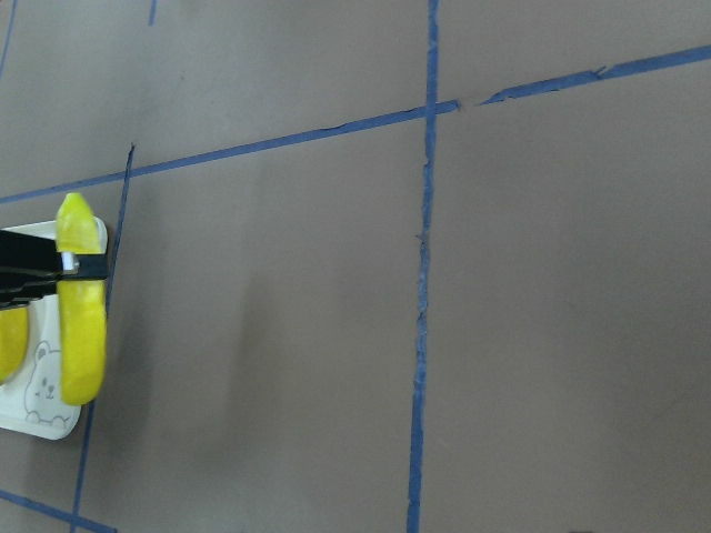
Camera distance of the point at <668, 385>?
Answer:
31.4 cm
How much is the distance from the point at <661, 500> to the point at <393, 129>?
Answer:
33.3 cm
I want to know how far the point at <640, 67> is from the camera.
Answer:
35.7 cm
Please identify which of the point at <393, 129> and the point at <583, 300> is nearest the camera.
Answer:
the point at <583, 300>
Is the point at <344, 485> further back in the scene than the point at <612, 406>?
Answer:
yes
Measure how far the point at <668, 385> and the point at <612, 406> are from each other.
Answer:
3.5 cm
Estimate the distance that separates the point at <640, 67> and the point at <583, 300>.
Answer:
16.9 cm
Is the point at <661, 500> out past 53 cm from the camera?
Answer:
no
